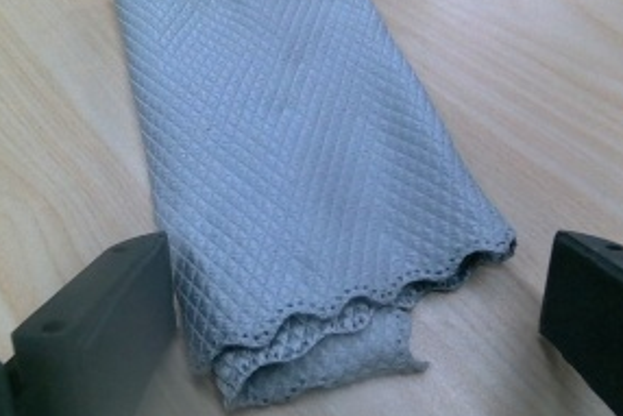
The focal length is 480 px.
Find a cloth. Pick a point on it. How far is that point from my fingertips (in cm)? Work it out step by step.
Where the fingertips would meet: at (352, 257), depth ≈ 11.2 cm
Cloth: at (290, 133), depth ≈ 11.5 cm
Forward = object depth - fingertip depth = 11.5 - 11.2 = 0.3 cm
Right of the fingertips ≈ -1.5 cm
Down from the fingertips ≈ -3.0 cm
Straight-line distance = sqrt(forward^2 + right^2 + down^2) = sqrt(0.3^2 + (-1.5)^2 + (-3.0)^2) = 3.4 cm
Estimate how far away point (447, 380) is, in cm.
9.7
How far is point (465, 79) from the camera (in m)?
0.14
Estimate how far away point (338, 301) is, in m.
0.09
